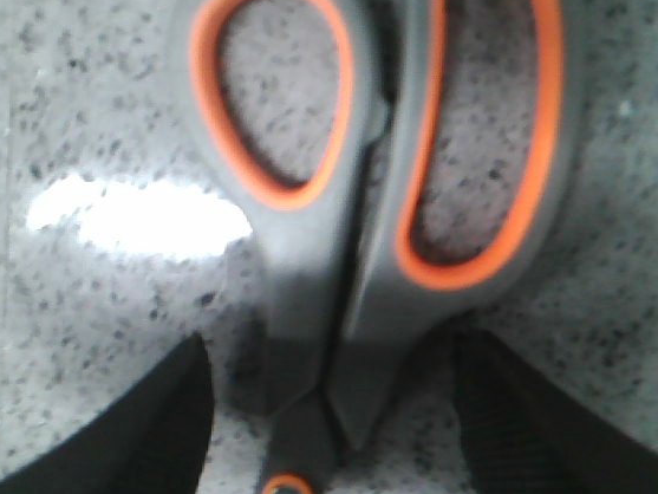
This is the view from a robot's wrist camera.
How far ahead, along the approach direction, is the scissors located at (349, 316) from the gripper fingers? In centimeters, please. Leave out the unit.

0.8

